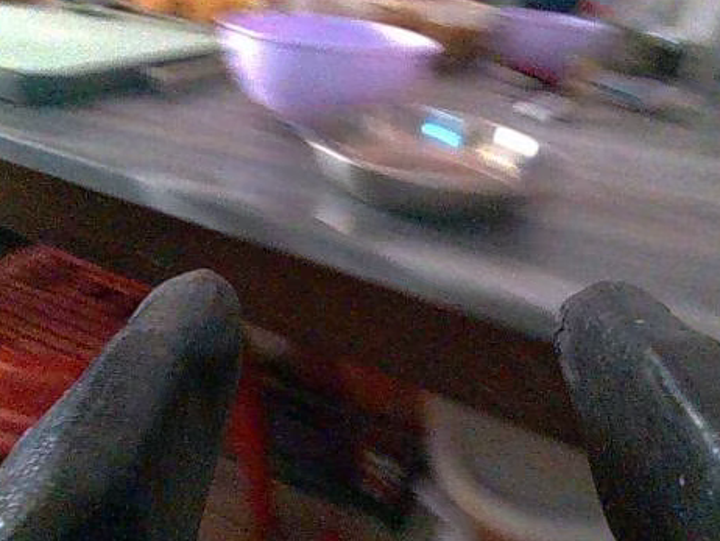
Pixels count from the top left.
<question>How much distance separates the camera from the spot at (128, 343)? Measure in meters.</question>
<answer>It's about 0.074 meters away.</answer>
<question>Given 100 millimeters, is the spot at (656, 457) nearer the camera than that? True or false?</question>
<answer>true</answer>
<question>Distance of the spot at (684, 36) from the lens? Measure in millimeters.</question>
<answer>Depth: 753 millimeters.</answer>
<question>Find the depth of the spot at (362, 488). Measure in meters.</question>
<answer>I'd say 0.931 meters.</answer>
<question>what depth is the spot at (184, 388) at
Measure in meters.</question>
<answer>0.071 meters or so.</answer>
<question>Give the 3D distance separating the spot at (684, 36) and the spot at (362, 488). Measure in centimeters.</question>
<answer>Approximately 73.4 centimeters.</answer>
